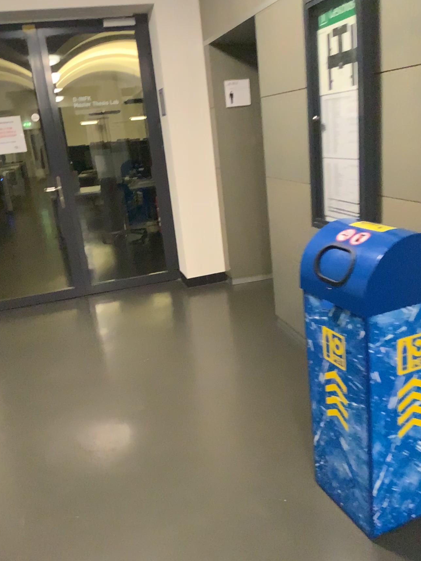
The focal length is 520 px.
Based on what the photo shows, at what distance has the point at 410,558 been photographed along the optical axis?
1733 mm

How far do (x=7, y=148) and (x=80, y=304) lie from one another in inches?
58.1

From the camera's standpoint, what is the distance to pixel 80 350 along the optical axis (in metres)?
3.66

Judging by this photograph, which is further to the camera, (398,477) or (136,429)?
(136,429)

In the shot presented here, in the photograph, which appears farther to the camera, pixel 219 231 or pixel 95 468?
pixel 219 231

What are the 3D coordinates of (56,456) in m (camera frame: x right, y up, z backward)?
(-0.74, -0.84, -2.49)

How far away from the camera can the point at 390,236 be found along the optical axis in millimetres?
1626

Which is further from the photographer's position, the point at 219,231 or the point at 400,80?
the point at 219,231

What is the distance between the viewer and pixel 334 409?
1.85 m

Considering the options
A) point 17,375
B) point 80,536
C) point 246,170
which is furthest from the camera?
point 246,170

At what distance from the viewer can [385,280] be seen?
4.96 feet

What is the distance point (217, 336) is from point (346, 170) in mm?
1579

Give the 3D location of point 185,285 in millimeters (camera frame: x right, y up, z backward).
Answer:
(-237, -45, -4919)

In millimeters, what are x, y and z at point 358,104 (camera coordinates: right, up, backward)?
(672, 798, -2333)

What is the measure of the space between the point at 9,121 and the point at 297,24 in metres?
2.78

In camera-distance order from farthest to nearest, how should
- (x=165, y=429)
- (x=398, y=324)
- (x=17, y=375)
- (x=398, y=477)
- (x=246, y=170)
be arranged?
(x=246, y=170) > (x=17, y=375) > (x=165, y=429) > (x=398, y=477) > (x=398, y=324)

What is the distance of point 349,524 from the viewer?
190cm

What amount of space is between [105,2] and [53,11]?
0.41 meters

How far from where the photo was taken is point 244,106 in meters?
4.36

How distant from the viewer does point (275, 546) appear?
1.83 metres

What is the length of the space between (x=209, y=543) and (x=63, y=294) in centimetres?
345

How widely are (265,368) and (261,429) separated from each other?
64 cm

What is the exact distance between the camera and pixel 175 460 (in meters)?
2.36
